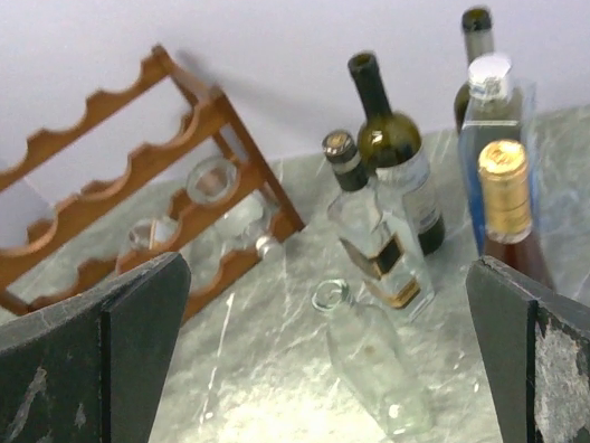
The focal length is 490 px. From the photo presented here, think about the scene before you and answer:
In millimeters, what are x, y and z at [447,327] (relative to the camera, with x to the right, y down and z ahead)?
(183, 127, 569)

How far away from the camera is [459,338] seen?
21.87 inches

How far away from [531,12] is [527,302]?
0.650 metres

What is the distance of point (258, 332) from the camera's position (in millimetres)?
673

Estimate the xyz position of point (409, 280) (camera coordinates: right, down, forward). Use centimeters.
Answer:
(13.0, 6.6, 54.2)

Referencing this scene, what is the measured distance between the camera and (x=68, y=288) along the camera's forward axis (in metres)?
0.864

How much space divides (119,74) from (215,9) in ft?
0.720

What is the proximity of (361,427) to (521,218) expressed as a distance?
335mm

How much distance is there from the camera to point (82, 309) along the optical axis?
102 mm

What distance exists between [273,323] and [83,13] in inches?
20.97

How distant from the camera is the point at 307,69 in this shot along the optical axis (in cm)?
74.5

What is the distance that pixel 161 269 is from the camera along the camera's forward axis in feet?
0.443

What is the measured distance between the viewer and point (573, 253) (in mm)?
559

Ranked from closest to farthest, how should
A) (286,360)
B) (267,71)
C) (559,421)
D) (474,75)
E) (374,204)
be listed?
1. (559,421)
2. (474,75)
3. (374,204)
4. (286,360)
5. (267,71)

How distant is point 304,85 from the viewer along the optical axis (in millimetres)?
769

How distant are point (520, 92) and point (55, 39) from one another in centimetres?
71.4

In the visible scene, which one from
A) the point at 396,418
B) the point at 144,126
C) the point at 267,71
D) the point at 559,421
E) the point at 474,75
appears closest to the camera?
the point at 559,421

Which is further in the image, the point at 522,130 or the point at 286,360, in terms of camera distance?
the point at 286,360

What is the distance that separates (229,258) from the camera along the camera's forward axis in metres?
0.724

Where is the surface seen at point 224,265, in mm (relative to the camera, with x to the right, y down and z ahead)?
(-101, 64, 725)

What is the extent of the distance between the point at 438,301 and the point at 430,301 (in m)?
0.010

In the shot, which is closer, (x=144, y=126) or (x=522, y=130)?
(x=522, y=130)

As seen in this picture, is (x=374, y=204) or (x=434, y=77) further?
(x=434, y=77)
